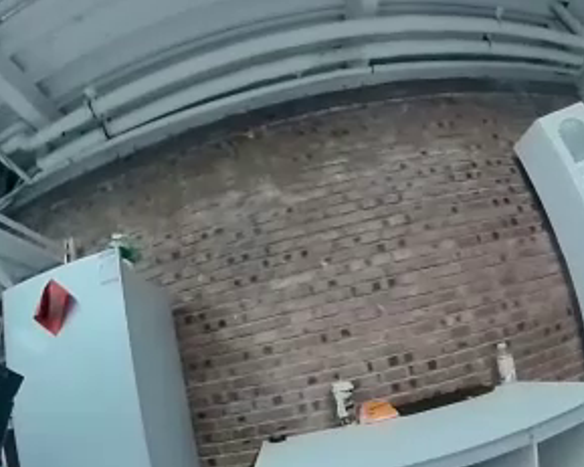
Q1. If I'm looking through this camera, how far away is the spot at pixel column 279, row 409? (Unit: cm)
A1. 119.8 cm or so.

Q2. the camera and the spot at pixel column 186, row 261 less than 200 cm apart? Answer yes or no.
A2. Yes

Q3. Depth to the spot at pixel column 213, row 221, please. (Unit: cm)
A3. 157.9 cm or so.

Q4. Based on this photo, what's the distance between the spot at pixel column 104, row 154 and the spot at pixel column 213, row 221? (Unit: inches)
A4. Roughly 34.6 in.

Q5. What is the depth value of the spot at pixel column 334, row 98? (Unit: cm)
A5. The camera is 194.5 cm from the spot at pixel column 334, row 98.

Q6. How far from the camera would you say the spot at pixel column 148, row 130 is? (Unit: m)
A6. 1.641 m from the camera.

